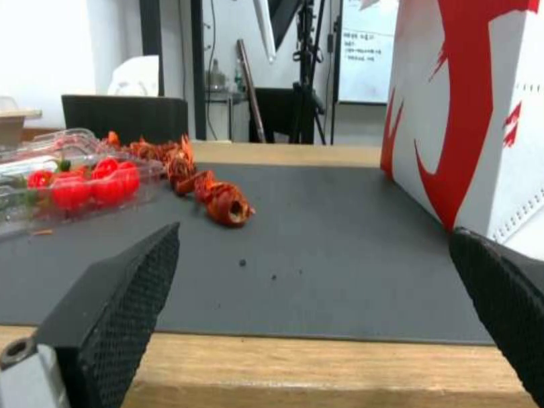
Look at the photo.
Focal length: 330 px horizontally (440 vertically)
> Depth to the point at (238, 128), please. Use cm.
229.1 cm.
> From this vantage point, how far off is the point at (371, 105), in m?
2.608 m.
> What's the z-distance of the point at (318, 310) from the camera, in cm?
19.0 cm.
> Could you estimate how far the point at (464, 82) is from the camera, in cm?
26.0 cm.
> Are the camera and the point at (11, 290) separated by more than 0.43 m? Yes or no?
No.
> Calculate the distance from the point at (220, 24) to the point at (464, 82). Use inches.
105.8 in.
